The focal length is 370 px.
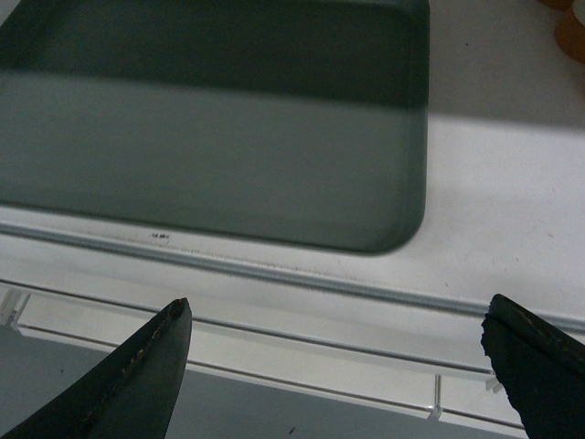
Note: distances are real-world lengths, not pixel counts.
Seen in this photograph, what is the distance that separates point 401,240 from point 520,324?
126 millimetres

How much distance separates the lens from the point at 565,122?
9.66 inches

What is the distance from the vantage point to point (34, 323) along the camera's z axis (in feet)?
2.57

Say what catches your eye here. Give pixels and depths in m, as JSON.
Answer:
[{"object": "tray", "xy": [211, 138], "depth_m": 0.257}]

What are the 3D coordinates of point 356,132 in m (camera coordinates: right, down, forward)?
(0.039, -0.064, 0.252)

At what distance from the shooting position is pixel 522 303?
19.7 centimetres

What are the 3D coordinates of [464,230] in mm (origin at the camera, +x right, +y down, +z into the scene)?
(98, 3, 216)

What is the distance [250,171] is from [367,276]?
102mm

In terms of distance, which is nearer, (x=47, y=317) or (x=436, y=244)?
(x=436, y=244)

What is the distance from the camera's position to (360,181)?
0.23 m

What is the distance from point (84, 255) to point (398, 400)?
2.082ft

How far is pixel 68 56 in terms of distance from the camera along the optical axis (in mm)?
306

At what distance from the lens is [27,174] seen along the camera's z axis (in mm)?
255

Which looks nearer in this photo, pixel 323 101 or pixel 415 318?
pixel 415 318

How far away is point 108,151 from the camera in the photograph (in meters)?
0.26

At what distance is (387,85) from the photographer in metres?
0.27

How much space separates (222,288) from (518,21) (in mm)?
304

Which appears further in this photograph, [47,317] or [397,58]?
[47,317]
